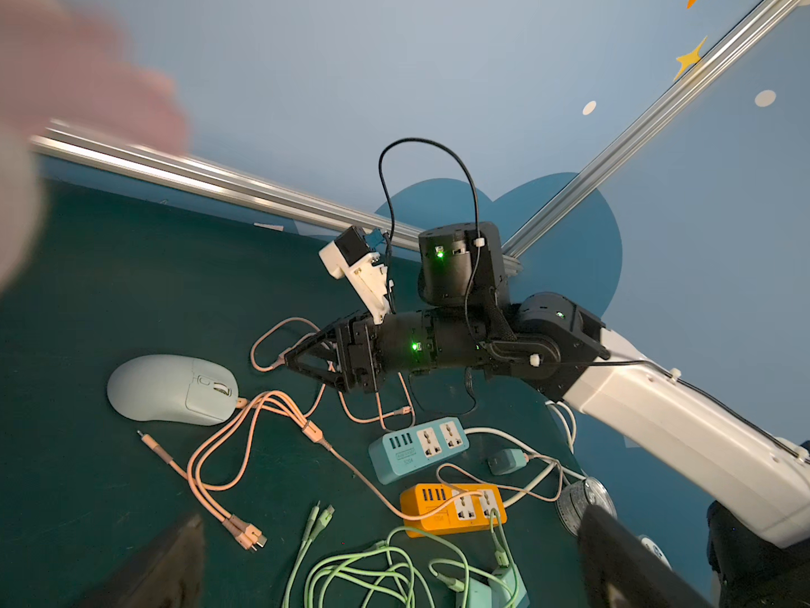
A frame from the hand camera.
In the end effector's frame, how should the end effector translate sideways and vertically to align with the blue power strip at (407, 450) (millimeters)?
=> 20mm to the right / 276mm down
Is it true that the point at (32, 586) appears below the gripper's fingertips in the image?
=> yes
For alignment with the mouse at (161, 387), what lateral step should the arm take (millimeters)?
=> 204mm to the left
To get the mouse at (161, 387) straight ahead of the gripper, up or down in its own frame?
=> down
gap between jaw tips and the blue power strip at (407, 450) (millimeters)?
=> 389mm
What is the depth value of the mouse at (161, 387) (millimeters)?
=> 333mm
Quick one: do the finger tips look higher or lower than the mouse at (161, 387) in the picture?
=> lower
